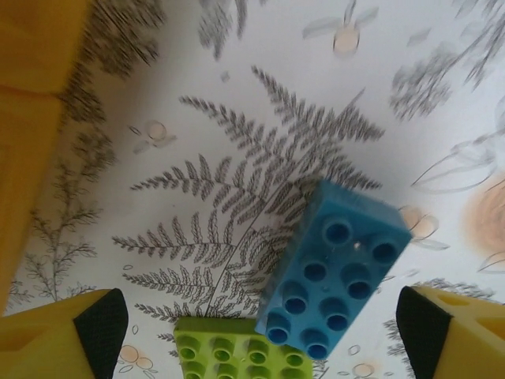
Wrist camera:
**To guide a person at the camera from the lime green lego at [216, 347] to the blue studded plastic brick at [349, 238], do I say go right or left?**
Right.

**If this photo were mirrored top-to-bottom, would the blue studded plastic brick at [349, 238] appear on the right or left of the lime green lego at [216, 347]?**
Right.

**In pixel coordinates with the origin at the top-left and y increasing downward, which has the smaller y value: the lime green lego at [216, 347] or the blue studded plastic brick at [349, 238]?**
The blue studded plastic brick.

